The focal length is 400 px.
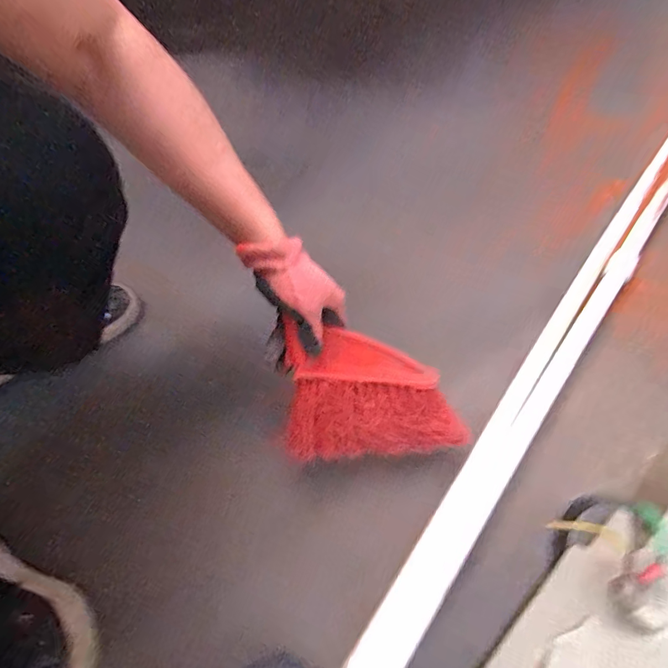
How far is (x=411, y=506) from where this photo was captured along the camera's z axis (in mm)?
486

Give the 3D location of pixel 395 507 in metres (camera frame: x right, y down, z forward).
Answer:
(0.076, 0.215, 0.490)

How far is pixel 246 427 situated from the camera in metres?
0.58

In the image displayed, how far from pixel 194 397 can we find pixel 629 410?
0.63m

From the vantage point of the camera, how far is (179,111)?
335 millimetres

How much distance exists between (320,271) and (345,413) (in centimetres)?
15.3

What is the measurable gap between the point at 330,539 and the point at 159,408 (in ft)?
1.03

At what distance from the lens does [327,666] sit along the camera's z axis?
1.326 feet

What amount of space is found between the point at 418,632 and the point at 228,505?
282mm

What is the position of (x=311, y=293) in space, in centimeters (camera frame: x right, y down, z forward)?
(-2.2, -3.9, 38.3)

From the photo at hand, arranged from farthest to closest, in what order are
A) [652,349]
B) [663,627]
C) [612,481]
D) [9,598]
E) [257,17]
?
[257,17] > [652,349] > [612,481] > [9,598] > [663,627]

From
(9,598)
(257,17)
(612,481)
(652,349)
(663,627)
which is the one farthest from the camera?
(257,17)

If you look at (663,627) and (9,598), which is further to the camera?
(9,598)

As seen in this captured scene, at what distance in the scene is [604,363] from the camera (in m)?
0.59

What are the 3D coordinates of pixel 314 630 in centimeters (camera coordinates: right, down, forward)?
(-2.1, 32.1, 42.8)

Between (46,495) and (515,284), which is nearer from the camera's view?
(46,495)

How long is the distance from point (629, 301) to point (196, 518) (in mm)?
701

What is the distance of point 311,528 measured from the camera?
0.49 meters

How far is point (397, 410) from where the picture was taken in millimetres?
428

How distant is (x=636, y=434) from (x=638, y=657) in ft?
0.97

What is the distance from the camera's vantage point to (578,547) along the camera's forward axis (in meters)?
0.42

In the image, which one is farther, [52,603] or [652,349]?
[652,349]

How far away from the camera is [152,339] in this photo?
602 mm
